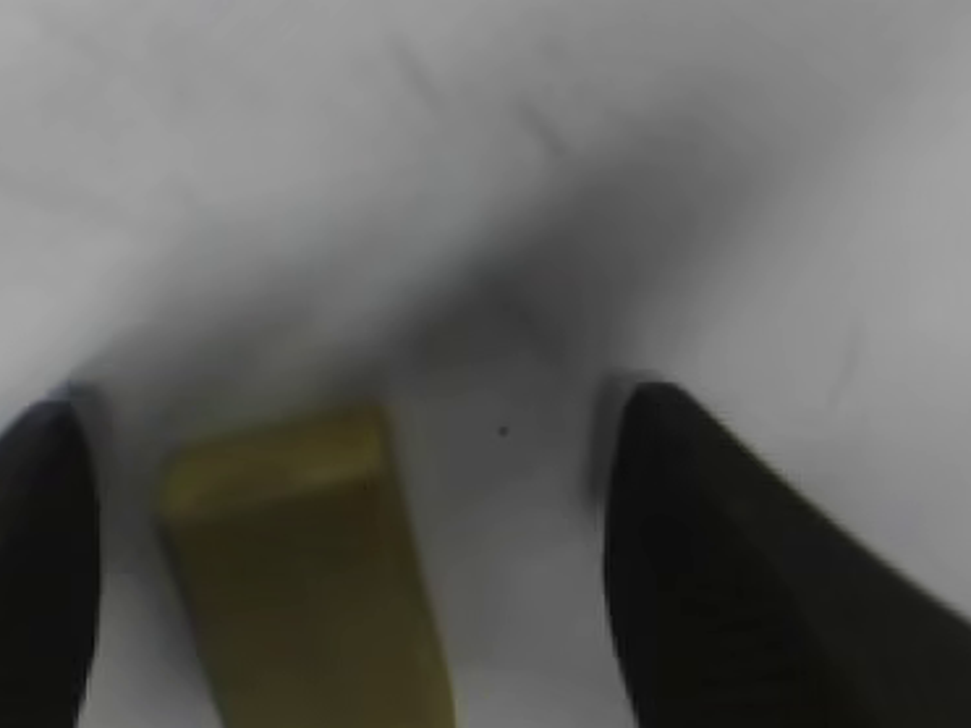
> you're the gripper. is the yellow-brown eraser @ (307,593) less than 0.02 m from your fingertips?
yes
